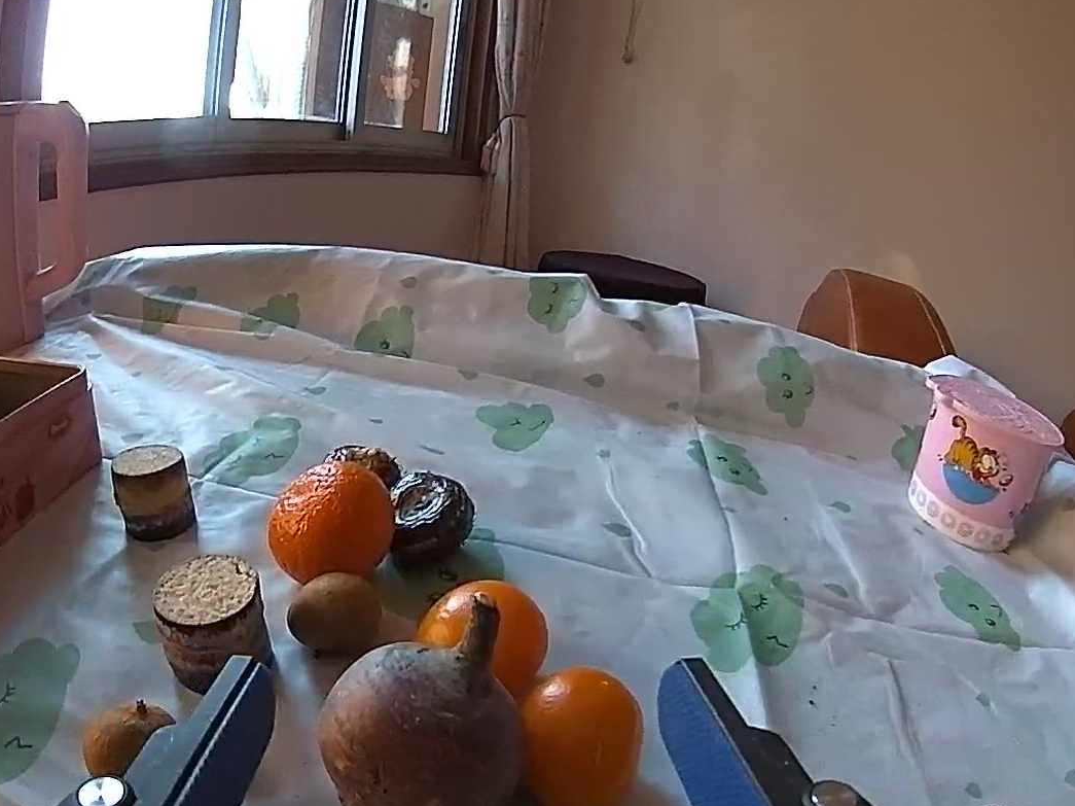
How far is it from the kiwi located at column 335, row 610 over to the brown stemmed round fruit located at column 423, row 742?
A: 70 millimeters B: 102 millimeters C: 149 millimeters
A: 70 millimeters
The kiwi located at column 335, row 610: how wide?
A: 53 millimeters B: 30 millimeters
B: 30 millimeters
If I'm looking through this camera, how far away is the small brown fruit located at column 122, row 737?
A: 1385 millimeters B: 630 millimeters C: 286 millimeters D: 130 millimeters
D: 130 millimeters
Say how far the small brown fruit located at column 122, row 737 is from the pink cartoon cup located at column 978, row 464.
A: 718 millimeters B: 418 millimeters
B: 418 millimeters
